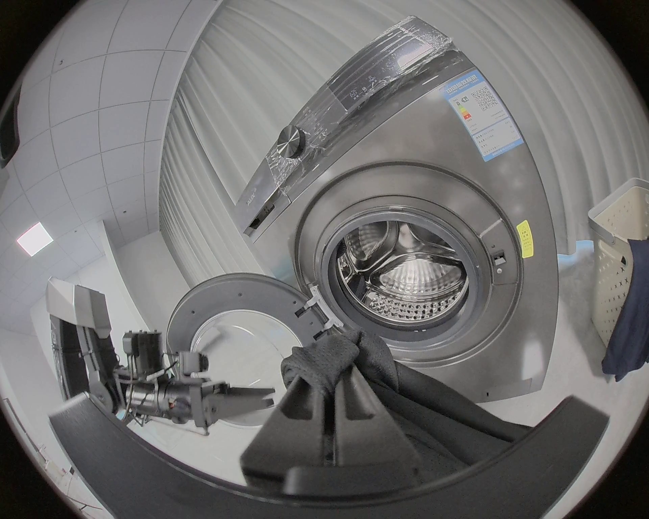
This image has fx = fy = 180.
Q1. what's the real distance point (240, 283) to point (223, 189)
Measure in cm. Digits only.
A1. 122.6

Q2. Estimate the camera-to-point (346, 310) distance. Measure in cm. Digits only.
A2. 43.6

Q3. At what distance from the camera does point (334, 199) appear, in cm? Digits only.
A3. 30.8

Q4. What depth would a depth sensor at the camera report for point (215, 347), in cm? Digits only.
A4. 34.4

